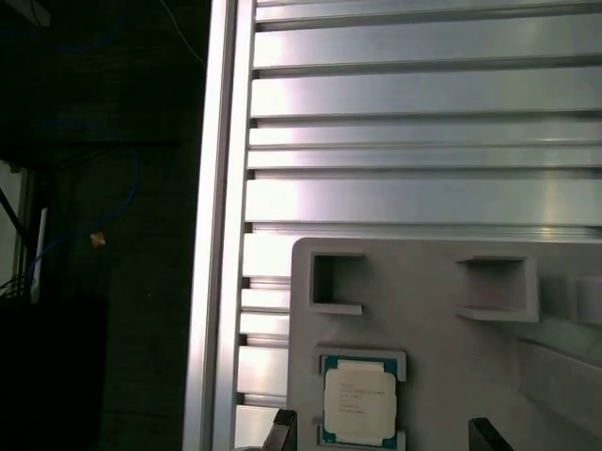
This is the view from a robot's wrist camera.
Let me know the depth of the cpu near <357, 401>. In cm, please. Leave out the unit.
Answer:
23.9
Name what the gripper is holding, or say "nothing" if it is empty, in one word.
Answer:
Nothing
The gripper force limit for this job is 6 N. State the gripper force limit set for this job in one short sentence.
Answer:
The gripper force limit is 6 N.
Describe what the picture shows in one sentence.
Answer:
A computer processor sits in a holder on a grey fixture, which rests on a ridged metal surface beside a dark floor.
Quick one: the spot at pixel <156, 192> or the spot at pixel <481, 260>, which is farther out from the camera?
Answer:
spot at pixel <156, 192>
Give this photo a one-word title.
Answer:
Processor
